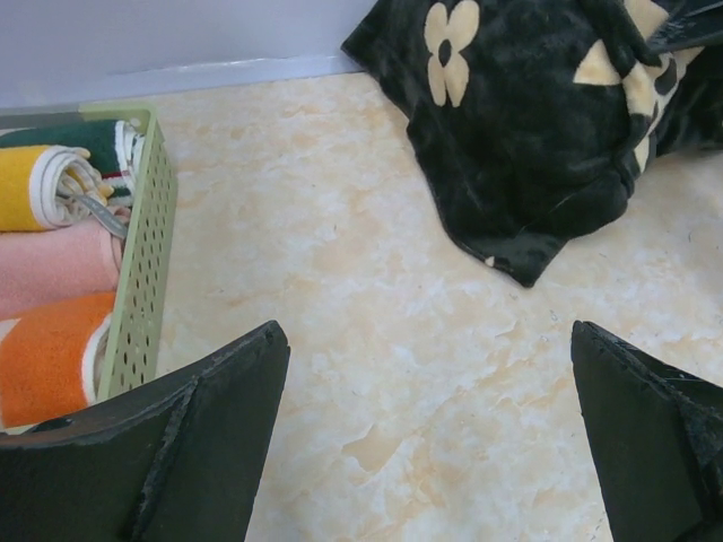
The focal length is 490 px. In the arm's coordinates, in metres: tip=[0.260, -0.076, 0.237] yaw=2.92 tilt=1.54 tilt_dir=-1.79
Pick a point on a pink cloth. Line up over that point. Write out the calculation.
Pink cloth: pixel (9, 271)
Spot straight below the gripper: (414, 507)
Gap right in the picture ≈ -0.276 m
Gap up in the picture ≈ 0.122 m
Picture right, in the arm's axes = (cos(yaw), sin(yaw)) = (cos(2.92), sin(2.92)) = (-0.976, 0.220)
Picture up, in the arm's axes = (-sin(yaw), cos(yaw)) = (-0.220, -0.976)
Move = gap right * picture right + gap up * picture up = -0.276 * (-0.976, 0.220) + 0.122 * (-0.220, -0.976) = (0.243, -0.180) m
Target = tip + move = (0.260, -0.076) + (0.243, -0.180) = (0.503, -0.256) m
Length of the move = sqrt(0.243^2 + (-0.180)^2) = 0.302 m
Already lined up (within 0.02 m)? 0.302 >= 0.02, so no
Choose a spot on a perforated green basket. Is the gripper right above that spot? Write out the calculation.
Perforated green basket: pixel (129, 366)
Spot straight below the gripper: (414, 507)
Gap right in the picture ≈ -0.190 m
Gap up in the picture ≈ 0.071 m
Picture right, in the arm's axes = (cos(yaw), sin(yaw)) = (cos(2.92), sin(2.92)) = (-0.976, 0.220)
Picture up, in the arm's axes = (-sin(yaw), cos(yaw)) = (-0.220, -0.976)
Move = gap right * picture right + gap up * picture up = -0.190 * (-0.976, 0.220) + 0.071 * (-0.220, -0.976) = (0.170, -0.111) m
Target = tip + move = (0.260, -0.076) + (0.170, -0.111) = (0.430, -0.187) m
Length of the move = sqrt(0.170^2 + (-0.111)^2) = 0.203 m
Lined up (within 0.02 m)? 0.203 >= 0.02, so no
